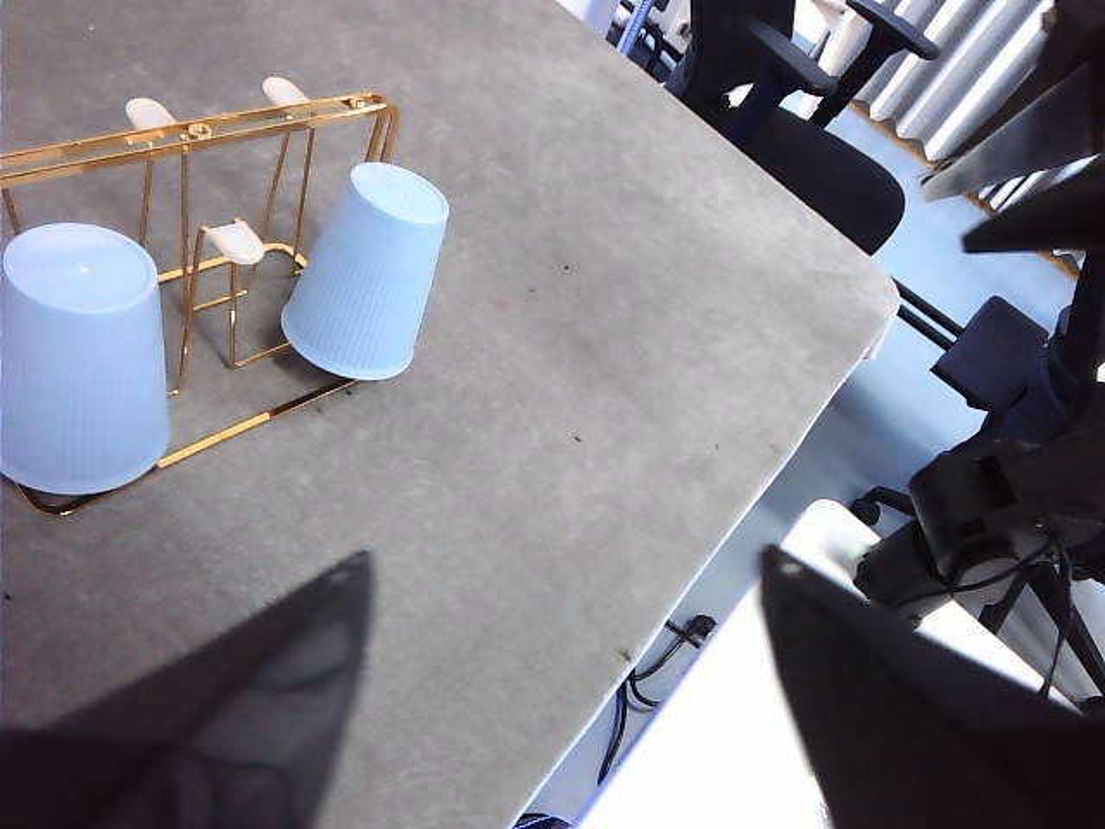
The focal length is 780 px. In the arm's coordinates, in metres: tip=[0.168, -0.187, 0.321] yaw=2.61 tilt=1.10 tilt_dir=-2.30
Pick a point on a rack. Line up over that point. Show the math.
Rack: pixel (190, 132)
Spot straight below the gripper: below the image
Error right in the image ≈ -0.136 m
Error up in the image ≈ 0.270 m
Image right, in the arm's axes = (cos(yaw), sin(yaw)) = (cos(2.61), sin(2.61)) = (-0.862, 0.507)
Image up, in the arm's axes = (-sin(yaw), cos(yaw)) = (-0.507, -0.862)
Move = error right · image right + error up · image up = -0.136 · (-0.862, 0.507) + 0.270 · (-0.507, -0.862) = (-0.020, -0.302) m
Goal = tip + move = (0.168, -0.187) + (-0.020, -0.302) = (0.148, -0.489) m
Length of the move = √((-0.020)² + (-0.302)²) = 0.303 m
Already lined up (within 0.02 m)? 0.303 ≥ 0.02, so no
